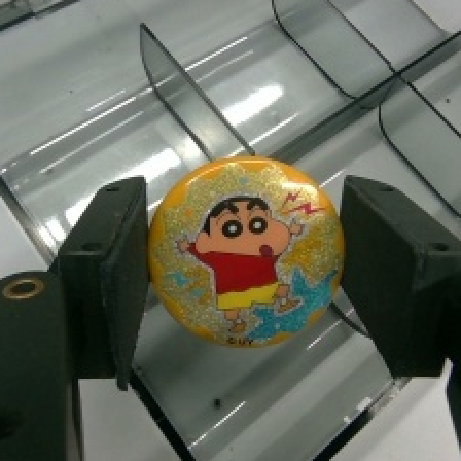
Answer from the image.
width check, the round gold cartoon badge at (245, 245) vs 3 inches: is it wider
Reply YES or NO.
NO

